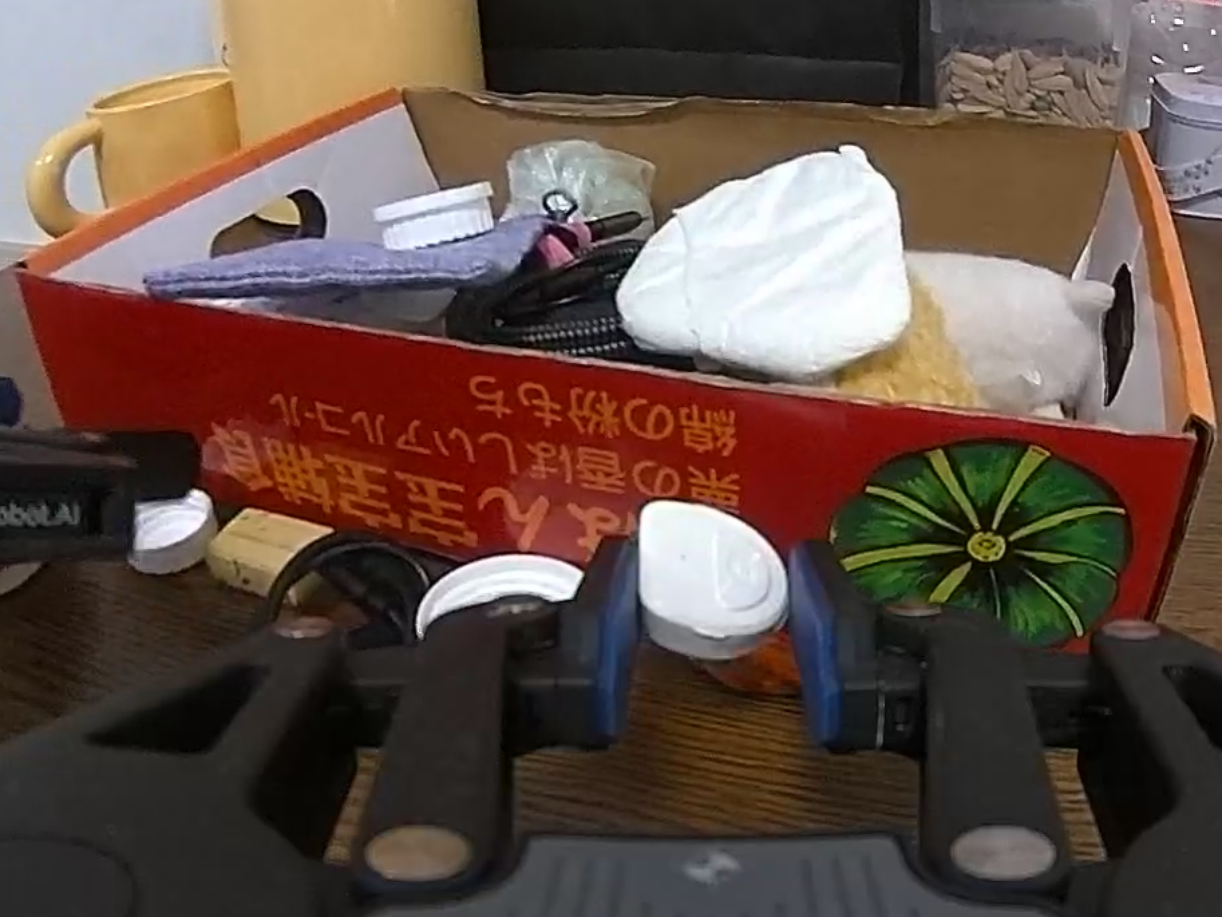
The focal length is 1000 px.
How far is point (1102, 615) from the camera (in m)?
0.182
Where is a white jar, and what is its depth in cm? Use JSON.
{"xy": [437, 212], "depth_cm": 30.9}
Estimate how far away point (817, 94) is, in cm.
52.9
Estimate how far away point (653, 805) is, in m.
0.177
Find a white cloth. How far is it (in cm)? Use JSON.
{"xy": [782, 285], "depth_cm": 23.5}
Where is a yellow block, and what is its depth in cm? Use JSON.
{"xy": [267, 546], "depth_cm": 23.0}
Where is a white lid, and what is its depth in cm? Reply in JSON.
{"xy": [715, 573], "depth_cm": 14.0}
